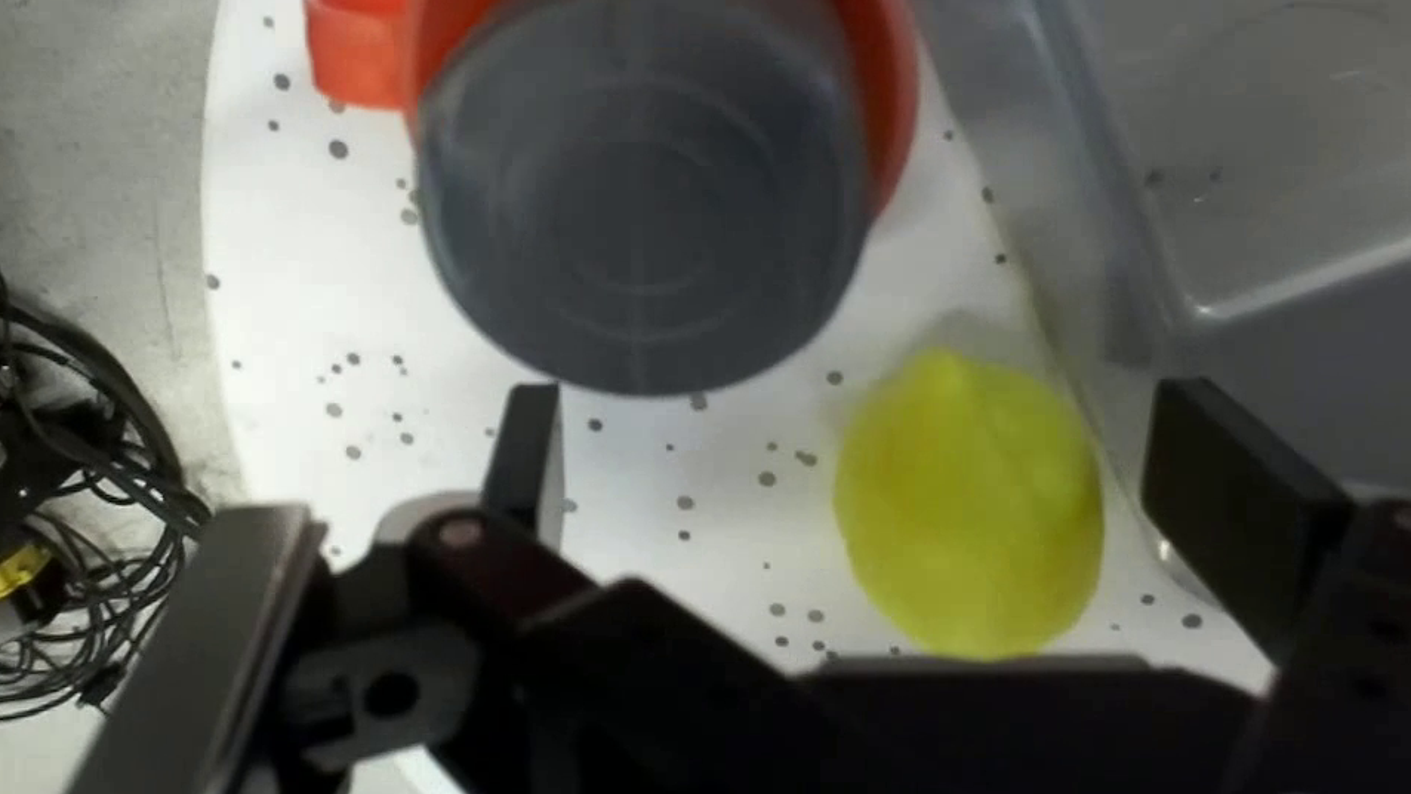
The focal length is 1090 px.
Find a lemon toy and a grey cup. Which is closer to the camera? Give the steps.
Lemon toy: pixel (972, 504), depth ≈ 14.9 cm
Grey cup: pixel (641, 206), depth ≈ 9.8 cm
Compare the depths: 9.8 < 14.9
Closer to the camera: grey cup
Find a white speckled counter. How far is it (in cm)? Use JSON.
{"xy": [351, 415], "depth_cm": 20.0}
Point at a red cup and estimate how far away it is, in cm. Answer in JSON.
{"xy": [360, 46], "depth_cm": 13.2}
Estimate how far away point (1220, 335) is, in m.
0.230
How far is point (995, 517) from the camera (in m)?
0.149
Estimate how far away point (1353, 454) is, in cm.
19.3
